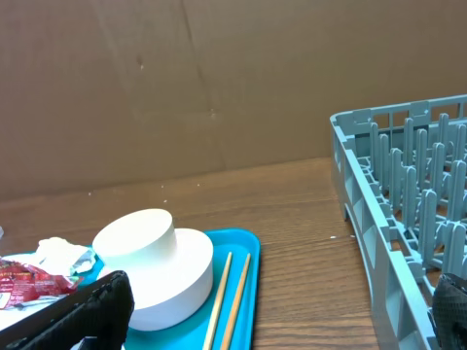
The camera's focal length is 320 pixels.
Operator: Which side edge of the image is the small red wrapper at <13, 283> close to, right or left?
Robot: Left.
Operator: If someone wants the gripper to back off from the small red wrapper at <13, 283>, which way, right or left, should they move it in the camera's view?
Robot: Right.
